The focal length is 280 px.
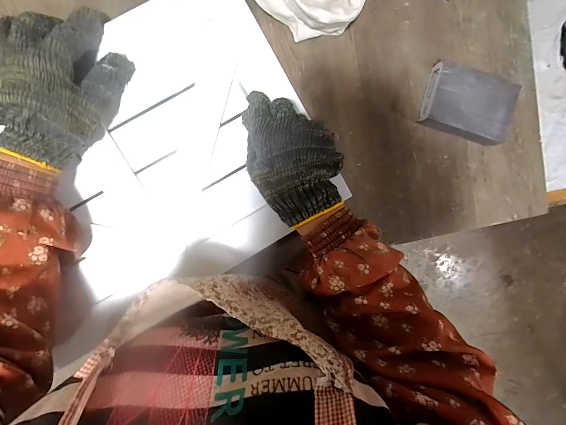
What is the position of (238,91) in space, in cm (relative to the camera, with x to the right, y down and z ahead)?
(-4.8, -12.9, 30.0)

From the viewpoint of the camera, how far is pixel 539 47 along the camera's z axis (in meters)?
0.37

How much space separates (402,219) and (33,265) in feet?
1.23

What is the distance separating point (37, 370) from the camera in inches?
8.94

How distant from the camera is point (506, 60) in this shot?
353 mm

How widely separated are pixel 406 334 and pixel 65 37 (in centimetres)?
38.7

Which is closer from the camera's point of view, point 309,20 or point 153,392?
point 153,392

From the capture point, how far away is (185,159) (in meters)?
0.30

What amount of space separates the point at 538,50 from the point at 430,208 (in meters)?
0.26

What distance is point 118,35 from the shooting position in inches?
11.05

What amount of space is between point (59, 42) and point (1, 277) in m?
0.20

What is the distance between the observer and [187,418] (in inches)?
6.73

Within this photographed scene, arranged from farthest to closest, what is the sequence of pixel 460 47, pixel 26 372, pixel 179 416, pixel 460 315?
1. pixel 460 315
2. pixel 460 47
3. pixel 26 372
4. pixel 179 416

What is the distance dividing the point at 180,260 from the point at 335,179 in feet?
0.61

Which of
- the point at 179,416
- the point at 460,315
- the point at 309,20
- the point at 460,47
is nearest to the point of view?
the point at 179,416

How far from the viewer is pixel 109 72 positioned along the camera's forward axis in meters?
0.27

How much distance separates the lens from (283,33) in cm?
31.4

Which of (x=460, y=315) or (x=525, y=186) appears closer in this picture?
(x=525, y=186)

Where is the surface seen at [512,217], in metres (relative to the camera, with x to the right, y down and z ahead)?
(0.297, 0.007, 0.365)

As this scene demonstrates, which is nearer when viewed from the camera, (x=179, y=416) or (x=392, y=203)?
(x=179, y=416)

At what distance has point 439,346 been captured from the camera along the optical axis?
22.9 cm

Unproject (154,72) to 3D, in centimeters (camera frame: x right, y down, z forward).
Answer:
(-13.3, -14.4, 29.2)

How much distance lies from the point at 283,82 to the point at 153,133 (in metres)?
0.15
